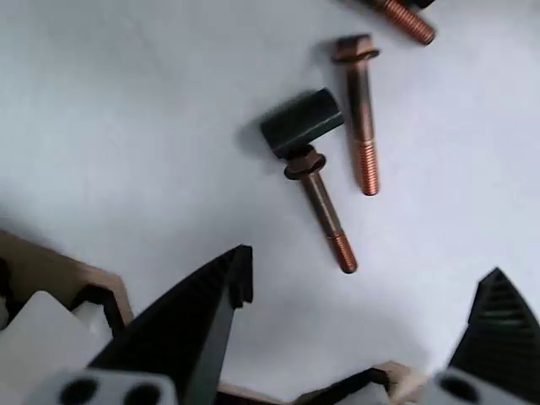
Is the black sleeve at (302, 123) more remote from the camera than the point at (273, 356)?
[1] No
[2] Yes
1
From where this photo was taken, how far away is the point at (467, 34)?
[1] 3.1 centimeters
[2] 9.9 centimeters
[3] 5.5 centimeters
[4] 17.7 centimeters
4
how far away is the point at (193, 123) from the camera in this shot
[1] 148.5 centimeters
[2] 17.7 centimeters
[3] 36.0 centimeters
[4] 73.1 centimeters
2
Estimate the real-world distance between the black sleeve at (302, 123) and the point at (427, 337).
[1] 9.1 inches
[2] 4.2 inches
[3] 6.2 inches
3
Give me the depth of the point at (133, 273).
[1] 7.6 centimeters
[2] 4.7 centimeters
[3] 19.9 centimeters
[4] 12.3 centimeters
3
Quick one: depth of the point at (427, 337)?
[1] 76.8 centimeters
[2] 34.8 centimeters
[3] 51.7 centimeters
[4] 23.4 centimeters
4
